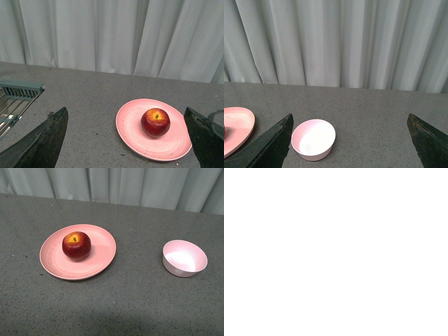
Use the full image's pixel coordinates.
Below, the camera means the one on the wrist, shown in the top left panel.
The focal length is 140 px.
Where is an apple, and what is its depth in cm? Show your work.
Pixel: (155, 122)
Edges: (142, 129), (168, 115)
Span in the image = √((168 - 142)² + (129 - 115)²) = 30 px
Actual span ≈ 8.1 cm
Depth = focal length × actual span / span in the image = 140 × 8.1 / 30 = 37.8 cm
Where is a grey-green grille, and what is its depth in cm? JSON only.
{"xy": [21, 89], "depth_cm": 61.9}
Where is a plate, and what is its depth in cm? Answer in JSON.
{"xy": [133, 129], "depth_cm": 42.9}
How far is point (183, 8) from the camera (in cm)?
53.5
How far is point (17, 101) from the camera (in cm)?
61.5
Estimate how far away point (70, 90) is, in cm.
59.6
